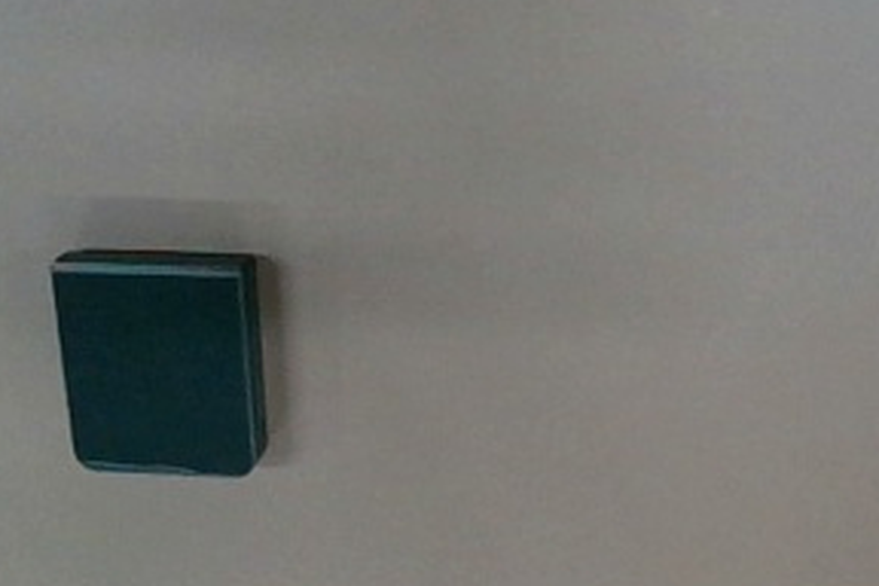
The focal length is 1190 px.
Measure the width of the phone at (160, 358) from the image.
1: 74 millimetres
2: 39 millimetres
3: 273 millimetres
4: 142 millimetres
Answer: 1
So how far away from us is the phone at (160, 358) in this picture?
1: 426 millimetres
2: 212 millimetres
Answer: 1
